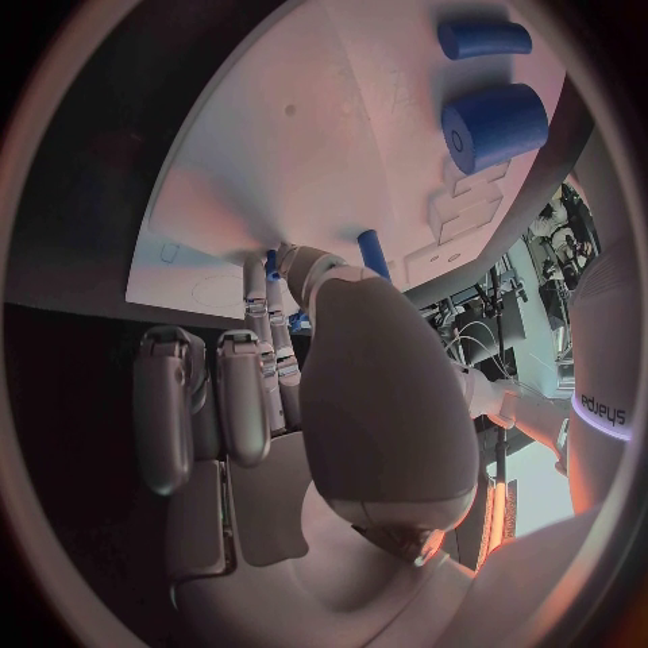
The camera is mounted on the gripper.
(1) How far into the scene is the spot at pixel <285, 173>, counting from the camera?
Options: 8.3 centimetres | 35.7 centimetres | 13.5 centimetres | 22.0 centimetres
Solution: 8.3 centimetres
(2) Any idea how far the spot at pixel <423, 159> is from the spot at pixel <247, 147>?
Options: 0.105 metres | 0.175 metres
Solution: 0.105 metres
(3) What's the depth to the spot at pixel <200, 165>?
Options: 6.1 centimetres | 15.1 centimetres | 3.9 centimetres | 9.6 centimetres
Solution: 6.1 centimetres
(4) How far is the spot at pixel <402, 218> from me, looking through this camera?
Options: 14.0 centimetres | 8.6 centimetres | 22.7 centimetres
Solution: 14.0 centimetres
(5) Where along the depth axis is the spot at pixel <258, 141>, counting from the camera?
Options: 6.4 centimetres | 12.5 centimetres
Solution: 6.4 centimetres
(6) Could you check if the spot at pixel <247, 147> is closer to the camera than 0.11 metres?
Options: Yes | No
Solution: Yes
